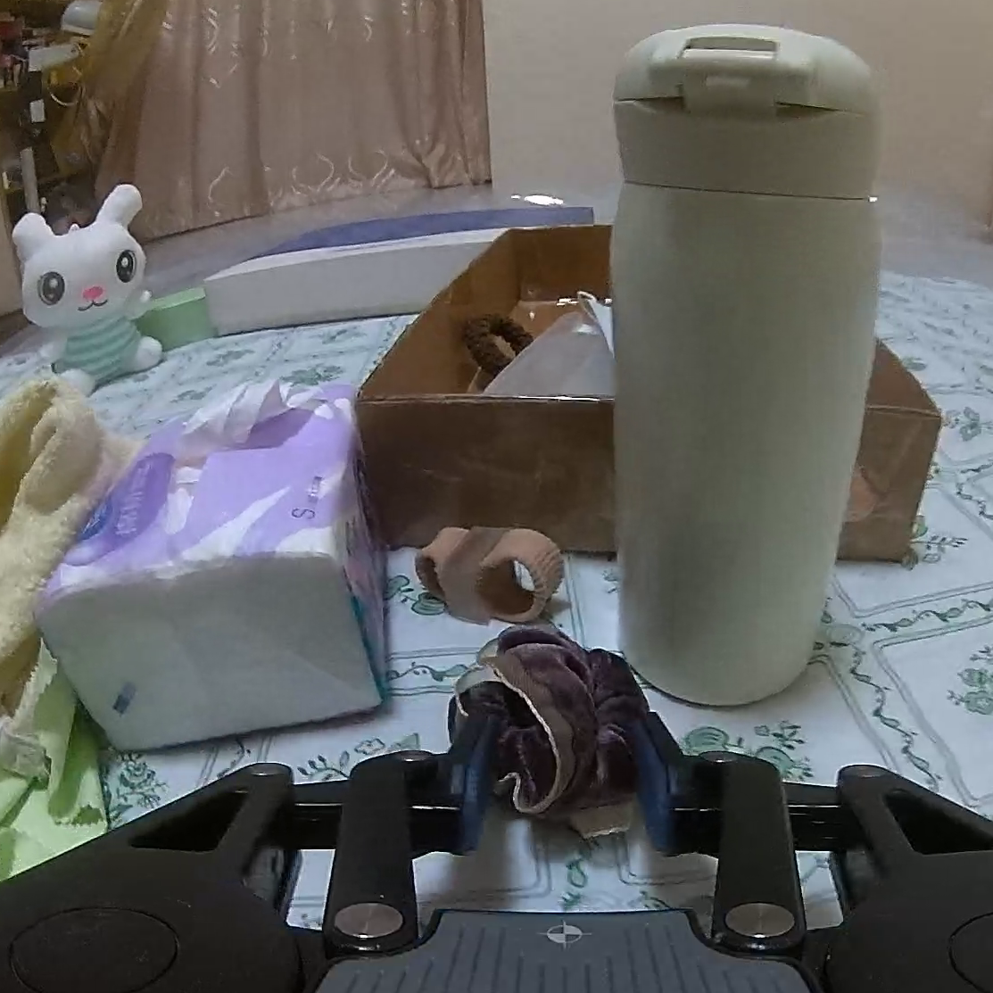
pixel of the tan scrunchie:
x=493, y=581
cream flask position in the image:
x=742, y=380
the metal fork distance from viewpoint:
Not in this picture.
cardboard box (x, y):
x=493, y=460
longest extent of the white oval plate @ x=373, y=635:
White oval plate not visible.
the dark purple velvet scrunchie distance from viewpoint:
12.7cm.
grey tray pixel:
Not found.
